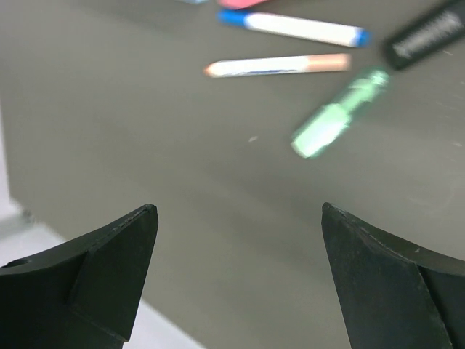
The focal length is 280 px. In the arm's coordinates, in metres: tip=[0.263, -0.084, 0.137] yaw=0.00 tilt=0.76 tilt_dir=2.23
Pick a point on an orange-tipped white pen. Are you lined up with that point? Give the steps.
Orange-tipped white pen: pixel (338, 62)
Where the gripper would land if lowered vertically: (310, 160)
Gap right in the picture ≈ 0.018 m
Gap up in the picture ≈ 0.080 m
Picture right, in the arm's axes = (cos(yaw), sin(yaw)) = (cos(0.00), sin(0.00)) = (1.000, 0.000)
Picture up, in the arm's axes = (-sin(yaw), cos(yaw)) = (0.000, 1.000)
Move = gap right × picture right + gap up × picture up = 0.018 × (1.000, 0.000) + 0.080 × (0.000, 1.000) = (0.018, 0.080) m
New position = tip + move = (0.263, -0.084) + (0.018, 0.080) = (0.281, -0.004) m
Distance to move = √(0.018² + 0.080²) = 0.082 m
Lined up (within 0.02 m)? 0.082 ≥ 0.02, so no
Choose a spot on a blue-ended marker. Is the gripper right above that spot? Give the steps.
Blue-ended marker: pixel (331, 33)
Where the gripper would land if lowered vertically: (310, 160)
Gap right in the picture ≈ 0.012 m
Gap up in the picture ≈ 0.101 m
Picture right, in the arm's axes = (cos(yaw), sin(yaw)) = (cos(0.00), sin(0.00)) = (1.000, 0.000)
Picture up, in the arm's axes = (-sin(yaw), cos(yaw)) = (0.000, 1.000)
Move = gap right × picture right + gap up × picture up = 0.012 × (1.000, 0.000) + 0.101 × (0.000, 1.000) = (0.012, 0.101) m
New position = tip + move = (0.263, -0.084) + (0.012, 0.101) = (0.275, 0.017) m
Distance to move = √(0.012² + 0.101²) = 0.102 m
Lined up (within 0.02 m)? 0.102 ≥ 0.02, so no
